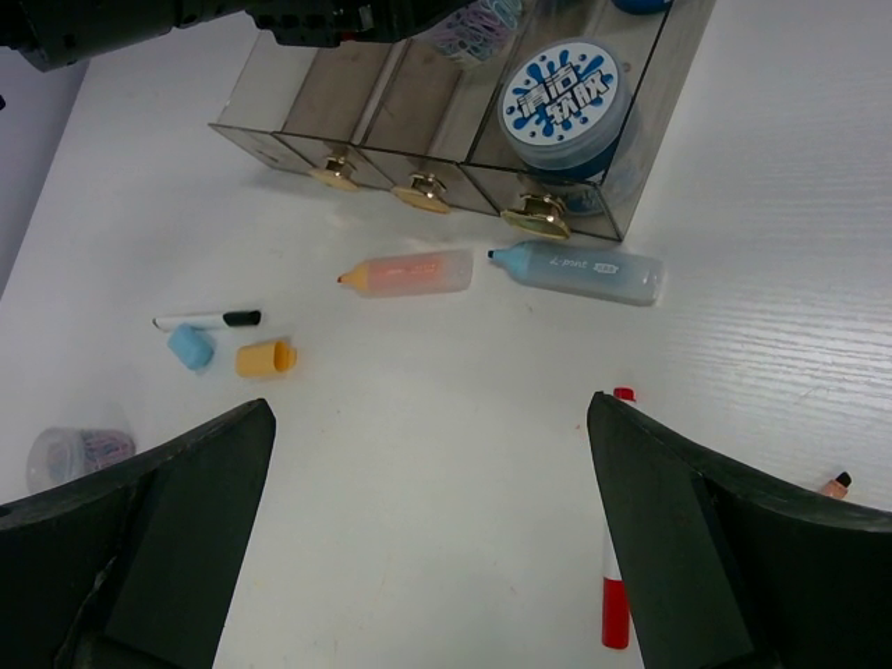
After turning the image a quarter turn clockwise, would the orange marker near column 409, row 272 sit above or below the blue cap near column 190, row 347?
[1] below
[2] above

1

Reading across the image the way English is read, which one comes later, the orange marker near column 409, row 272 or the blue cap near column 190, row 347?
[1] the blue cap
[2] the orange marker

2

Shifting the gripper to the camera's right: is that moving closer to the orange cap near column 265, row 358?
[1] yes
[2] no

2

